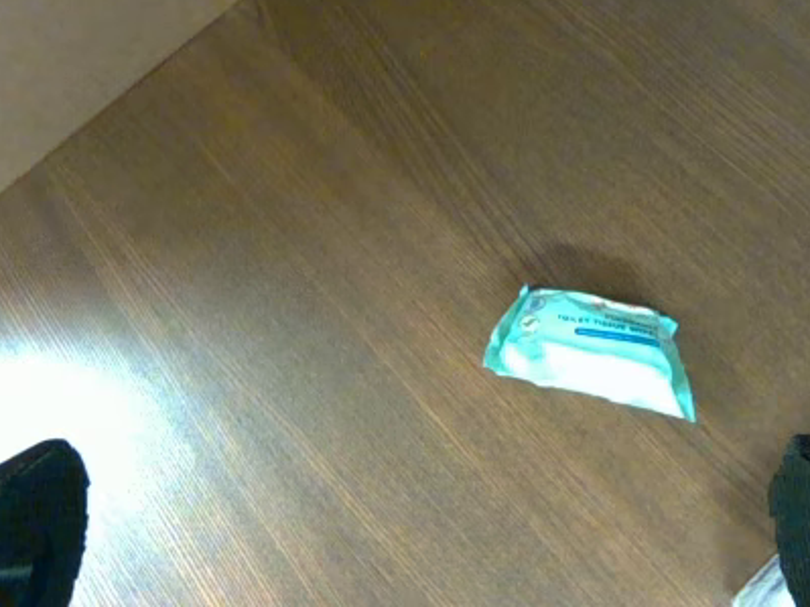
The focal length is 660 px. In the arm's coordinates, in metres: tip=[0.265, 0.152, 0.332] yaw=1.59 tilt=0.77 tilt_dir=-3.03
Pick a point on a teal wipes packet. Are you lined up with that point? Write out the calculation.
Teal wipes packet: pixel (585, 344)
Where the gripper would land, going straight down: (500, 460)
Gap right in the image ≈ 0.052 m
Gap up in the image ≈ 0.066 m
Image right, in the arm's axes = (cos(yaw), sin(yaw)) = (cos(1.59), sin(1.59)) = (-0.019, 1.000)
Image up, in the arm's axes = (-sin(yaw), cos(yaw)) = (-1.000, -0.019)
Move = gap right × image right + gap up × image up = 0.052 × (-0.019, 1.000) + 0.066 × (-1.000, -0.019) = (-0.067, 0.051) m
Target = tip + move = (0.265, 0.152) + (-0.067, 0.051) = (0.198, 0.203) m
Distance to move = √((-0.067)² + 0.051²) = 0.084 m
Lined up (within 0.02 m)? 0.084 ≥ 0.02, so no
